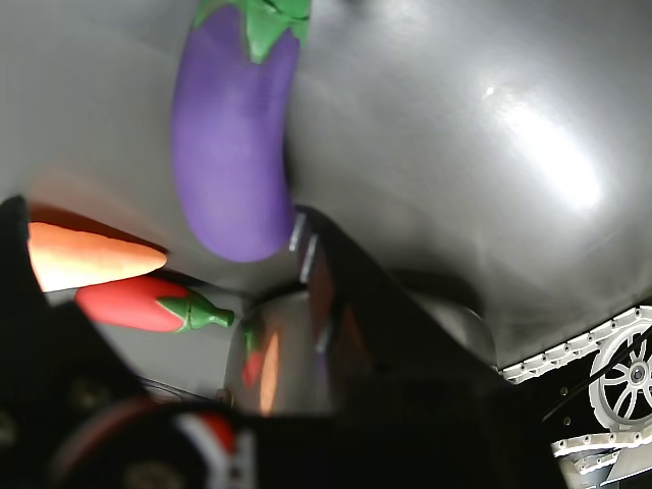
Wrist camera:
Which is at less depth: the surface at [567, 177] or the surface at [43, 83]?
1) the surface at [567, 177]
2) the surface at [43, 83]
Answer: 2
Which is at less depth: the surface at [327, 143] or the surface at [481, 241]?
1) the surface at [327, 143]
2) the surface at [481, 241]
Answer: 1
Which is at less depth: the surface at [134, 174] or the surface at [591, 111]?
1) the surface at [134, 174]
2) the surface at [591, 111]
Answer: 2
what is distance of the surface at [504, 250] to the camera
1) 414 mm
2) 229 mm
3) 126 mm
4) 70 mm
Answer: 2
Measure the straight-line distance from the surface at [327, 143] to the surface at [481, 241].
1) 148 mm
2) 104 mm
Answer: 2
